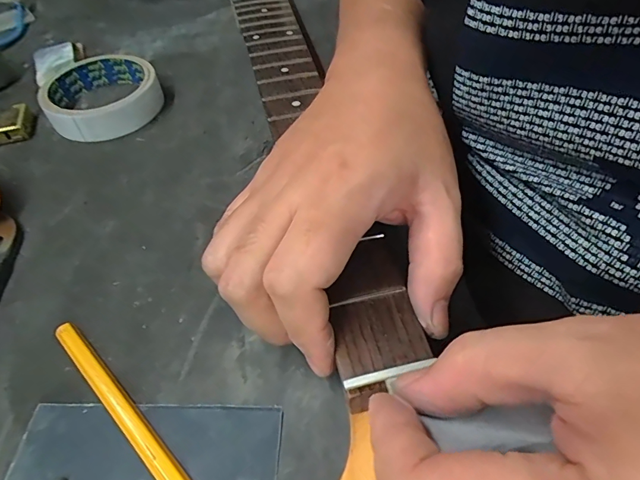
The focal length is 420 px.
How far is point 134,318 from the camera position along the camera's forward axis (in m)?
0.226

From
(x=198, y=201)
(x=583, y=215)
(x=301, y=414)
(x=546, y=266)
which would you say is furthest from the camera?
(x=198, y=201)

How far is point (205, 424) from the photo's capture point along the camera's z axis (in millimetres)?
190

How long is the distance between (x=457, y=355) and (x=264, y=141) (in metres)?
0.226

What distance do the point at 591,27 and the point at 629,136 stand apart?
0.051 meters

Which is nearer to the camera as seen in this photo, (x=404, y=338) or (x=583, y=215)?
(x=404, y=338)

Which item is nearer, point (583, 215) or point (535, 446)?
point (535, 446)

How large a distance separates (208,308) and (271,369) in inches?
1.99

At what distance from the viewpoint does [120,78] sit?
0.373m

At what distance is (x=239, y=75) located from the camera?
0.379 m

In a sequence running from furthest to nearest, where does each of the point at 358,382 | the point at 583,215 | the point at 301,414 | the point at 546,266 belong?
1. the point at 546,266
2. the point at 583,215
3. the point at 301,414
4. the point at 358,382

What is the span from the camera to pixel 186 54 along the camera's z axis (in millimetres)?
408

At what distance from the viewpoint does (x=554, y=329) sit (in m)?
0.128

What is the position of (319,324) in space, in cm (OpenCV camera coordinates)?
(0.0, 3.4, 17.0)

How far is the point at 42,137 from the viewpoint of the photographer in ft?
1.086

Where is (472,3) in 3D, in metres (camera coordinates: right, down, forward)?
(0.075, -0.116, 0.207)

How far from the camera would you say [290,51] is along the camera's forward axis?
349mm

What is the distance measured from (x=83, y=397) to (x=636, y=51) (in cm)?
28.2

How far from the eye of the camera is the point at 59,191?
0.966 feet

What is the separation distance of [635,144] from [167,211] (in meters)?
0.257

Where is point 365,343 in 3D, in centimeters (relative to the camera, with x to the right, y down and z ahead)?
(1.9, 4.5, 18.2)

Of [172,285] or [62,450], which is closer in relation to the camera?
[62,450]

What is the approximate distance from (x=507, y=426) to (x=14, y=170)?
35.2cm
